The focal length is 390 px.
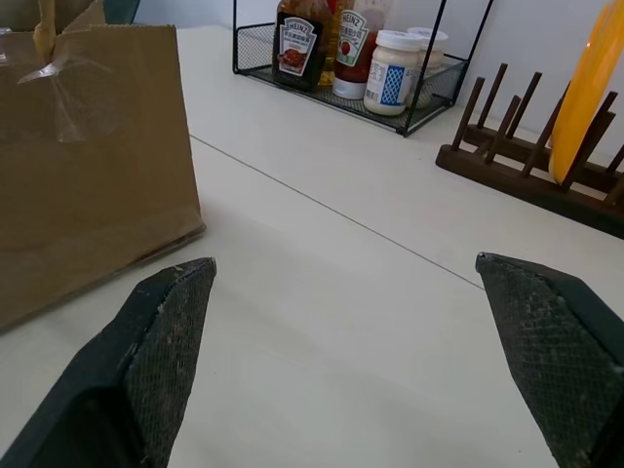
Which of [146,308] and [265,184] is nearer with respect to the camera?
[146,308]

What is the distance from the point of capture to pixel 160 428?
69 millimetres

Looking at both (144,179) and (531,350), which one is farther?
(144,179)

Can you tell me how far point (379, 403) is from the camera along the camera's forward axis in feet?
0.620

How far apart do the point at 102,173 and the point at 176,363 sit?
0.558 feet

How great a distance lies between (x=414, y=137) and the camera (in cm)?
47.9

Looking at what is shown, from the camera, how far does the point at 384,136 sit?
1.546 ft

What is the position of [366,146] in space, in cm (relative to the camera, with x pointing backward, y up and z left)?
(-44.1, 9.9, -6.7)

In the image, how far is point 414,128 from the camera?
0.493 m

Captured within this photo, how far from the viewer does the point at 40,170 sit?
0.188 m

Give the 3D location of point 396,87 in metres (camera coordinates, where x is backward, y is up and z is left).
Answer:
(-0.492, 0.187, -0.114)

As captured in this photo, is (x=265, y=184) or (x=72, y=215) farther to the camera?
(x=265, y=184)

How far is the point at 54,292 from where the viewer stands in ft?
0.702

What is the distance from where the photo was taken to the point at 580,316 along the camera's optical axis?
6.6 cm

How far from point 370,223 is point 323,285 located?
88 millimetres

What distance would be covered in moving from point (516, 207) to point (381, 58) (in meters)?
0.250

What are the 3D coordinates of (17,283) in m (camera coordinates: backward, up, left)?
(-0.199, -0.026, 0.152)

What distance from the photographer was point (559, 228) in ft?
1.167

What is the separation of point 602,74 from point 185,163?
32.8cm

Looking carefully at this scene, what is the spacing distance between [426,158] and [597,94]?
0.540 feet

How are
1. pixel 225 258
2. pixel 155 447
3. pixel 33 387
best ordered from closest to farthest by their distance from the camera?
1. pixel 155 447
2. pixel 33 387
3. pixel 225 258

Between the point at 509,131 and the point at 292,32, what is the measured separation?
310 millimetres

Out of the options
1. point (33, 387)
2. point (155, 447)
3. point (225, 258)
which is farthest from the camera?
point (225, 258)
